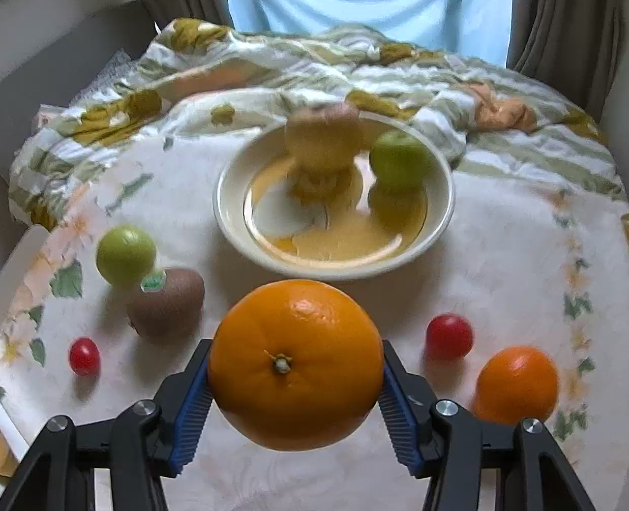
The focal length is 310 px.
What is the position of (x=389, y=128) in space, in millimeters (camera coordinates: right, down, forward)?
(76, -127, 289)

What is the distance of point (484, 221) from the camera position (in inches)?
9.86

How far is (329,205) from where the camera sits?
26.7 cm

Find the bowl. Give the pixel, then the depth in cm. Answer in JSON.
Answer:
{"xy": [242, 237], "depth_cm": 23.3}

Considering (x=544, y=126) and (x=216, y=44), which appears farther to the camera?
(x=216, y=44)

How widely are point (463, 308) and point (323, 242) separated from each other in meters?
0.120

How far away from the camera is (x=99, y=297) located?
0.795ft

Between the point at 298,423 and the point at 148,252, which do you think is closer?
the point at 298,423

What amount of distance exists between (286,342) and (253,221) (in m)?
0.193

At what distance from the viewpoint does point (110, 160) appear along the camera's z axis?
720mm

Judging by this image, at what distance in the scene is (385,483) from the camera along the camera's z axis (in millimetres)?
148

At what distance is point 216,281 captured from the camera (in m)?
0.240

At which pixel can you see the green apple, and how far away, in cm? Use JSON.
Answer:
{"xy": [125, 253], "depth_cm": 21.4}

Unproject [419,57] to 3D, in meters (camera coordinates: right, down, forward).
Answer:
(0.361, -0.665, 0.852)

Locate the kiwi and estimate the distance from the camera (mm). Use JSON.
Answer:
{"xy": [166, 309], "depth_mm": 190}

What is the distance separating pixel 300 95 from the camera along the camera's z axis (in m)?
0.694

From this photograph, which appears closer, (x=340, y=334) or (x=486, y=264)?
(x=340, y=334)

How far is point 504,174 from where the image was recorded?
21.33 inches

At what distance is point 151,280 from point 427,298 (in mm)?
198

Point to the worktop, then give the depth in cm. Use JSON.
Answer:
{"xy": [293, 506], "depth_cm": 14.3}

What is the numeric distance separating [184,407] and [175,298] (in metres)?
0.138
